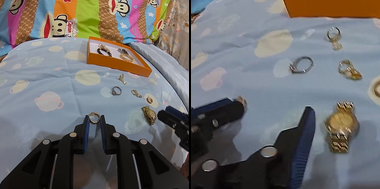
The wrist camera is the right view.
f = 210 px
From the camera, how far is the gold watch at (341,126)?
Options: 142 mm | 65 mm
142 mm

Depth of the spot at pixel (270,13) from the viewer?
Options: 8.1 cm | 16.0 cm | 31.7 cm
31.7 cm

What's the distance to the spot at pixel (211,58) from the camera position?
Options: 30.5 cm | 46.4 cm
30.5 cm

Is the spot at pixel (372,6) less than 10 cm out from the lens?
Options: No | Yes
No

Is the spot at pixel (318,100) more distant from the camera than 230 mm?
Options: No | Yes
No

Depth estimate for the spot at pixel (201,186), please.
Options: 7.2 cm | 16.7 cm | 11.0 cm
7.2 cm

